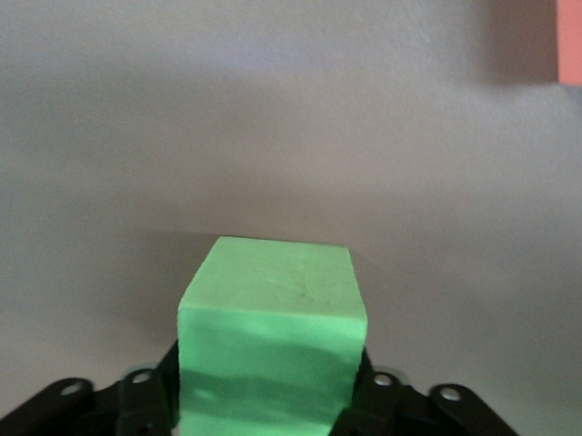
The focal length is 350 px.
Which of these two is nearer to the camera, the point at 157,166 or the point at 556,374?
the point at 157,166

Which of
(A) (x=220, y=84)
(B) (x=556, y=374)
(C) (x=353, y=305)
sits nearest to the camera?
(C) (x=353, y=305)

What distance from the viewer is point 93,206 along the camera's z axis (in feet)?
0.530

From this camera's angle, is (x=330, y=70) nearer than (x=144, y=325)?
Yes

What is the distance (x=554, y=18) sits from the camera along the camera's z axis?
120 mm

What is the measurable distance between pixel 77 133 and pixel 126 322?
9.9 cm

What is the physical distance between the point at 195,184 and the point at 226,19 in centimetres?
6.6

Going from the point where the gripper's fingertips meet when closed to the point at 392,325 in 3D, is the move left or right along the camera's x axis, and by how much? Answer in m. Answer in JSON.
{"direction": "right", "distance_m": 0.059}

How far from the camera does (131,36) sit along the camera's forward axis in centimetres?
13.3

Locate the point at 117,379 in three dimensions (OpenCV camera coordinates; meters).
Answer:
(-0.102, 0.091, 0.202)

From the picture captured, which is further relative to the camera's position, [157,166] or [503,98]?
[157,166]

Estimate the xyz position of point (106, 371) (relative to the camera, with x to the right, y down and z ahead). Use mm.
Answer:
(-108, 87, 202)

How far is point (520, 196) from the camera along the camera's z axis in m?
0.144

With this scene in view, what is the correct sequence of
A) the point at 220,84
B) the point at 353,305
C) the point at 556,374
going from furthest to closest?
the point at 556,374, the point at 220,84, the point at 353,305

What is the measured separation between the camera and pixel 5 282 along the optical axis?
183 mm

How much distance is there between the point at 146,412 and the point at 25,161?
5.14 inches

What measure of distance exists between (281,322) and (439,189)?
87 millimetres

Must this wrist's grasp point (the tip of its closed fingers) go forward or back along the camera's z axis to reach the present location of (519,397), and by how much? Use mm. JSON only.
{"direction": "forward", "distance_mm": 21}

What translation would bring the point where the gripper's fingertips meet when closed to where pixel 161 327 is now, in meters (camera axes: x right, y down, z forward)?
(-0.060, -0.006, 0.021)

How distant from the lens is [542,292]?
16.0cm

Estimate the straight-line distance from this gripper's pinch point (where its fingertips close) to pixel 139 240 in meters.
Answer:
0.083

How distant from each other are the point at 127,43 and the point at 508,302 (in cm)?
19.8

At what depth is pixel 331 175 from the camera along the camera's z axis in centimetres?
14.7

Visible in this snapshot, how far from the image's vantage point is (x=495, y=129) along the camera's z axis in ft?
0.443

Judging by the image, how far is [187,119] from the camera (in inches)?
5.63

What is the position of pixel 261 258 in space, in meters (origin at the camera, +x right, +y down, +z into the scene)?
(-0.013, 0.015, 0.142)

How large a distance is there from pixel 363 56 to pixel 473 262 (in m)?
0.101
